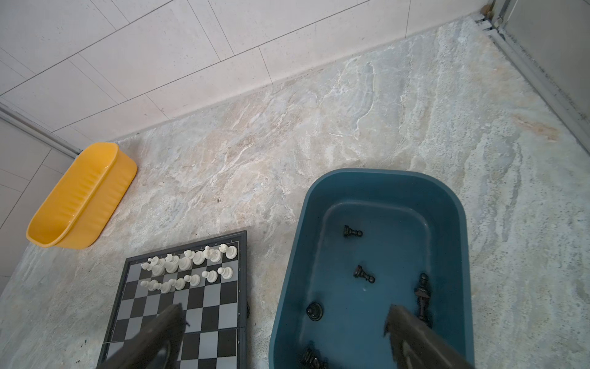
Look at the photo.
For a robot that picked up the pawn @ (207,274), which way would it carry it to reach the blue tray @ (406,212), left or right in the frame?
=> Right
With respect to the picture, does the board @ (214,303) head down or up to reach the blue tray @ (406,212)?
=> Up
Which direction, right or left, would a robot push the board @ (214,303) to get it to the blue tray @ (406,212)?
=> Right
Direction in the image for moving the blue tray @ (406,212) to the pawn? Answer up or down.
=> Down
